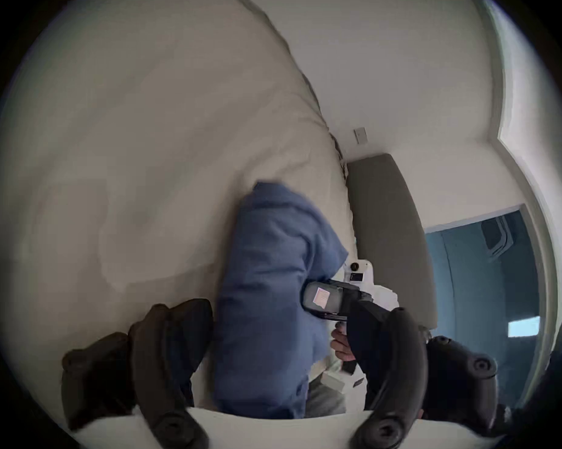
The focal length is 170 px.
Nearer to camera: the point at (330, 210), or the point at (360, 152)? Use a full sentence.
In the comparison between the point at (330, 210) and the point at (360, 152), the closer to the camera is the point at (330, 210).
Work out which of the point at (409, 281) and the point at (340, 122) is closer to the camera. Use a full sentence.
Weighing the point at (409, 281) against the point at (340, 122) for camera distance, the nearer is the point at (409, 281).
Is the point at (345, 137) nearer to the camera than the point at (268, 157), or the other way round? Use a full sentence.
Comparing the point at (268, 157) with the point at (345, 137), the nearer to the camera is the point at (268, 157).
